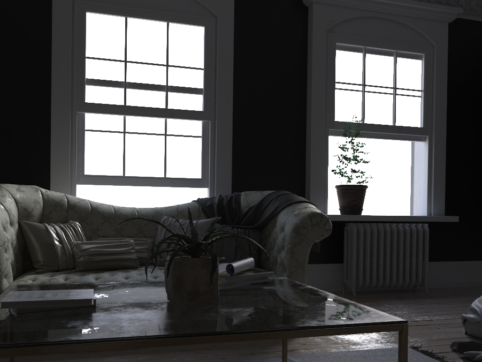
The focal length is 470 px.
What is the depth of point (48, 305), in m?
1.812
